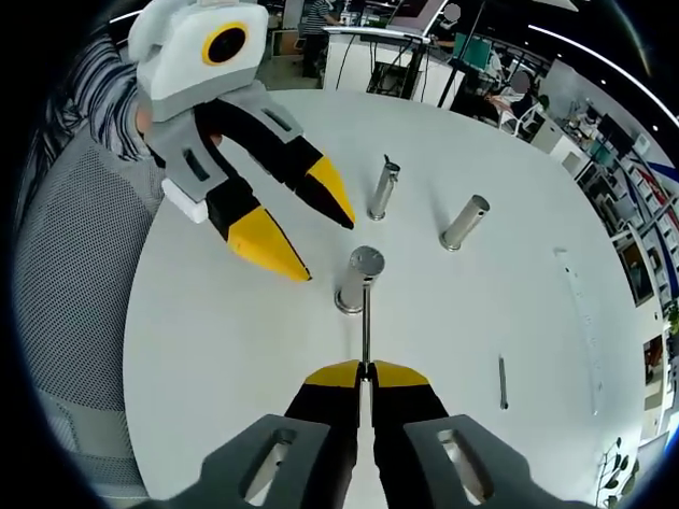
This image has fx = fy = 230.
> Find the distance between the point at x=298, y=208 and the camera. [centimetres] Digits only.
22.5
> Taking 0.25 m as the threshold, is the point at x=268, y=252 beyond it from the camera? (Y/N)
N
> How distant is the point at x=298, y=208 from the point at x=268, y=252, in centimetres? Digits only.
12.8
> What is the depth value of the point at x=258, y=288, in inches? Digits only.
7.0
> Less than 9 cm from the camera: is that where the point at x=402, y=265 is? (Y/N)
N
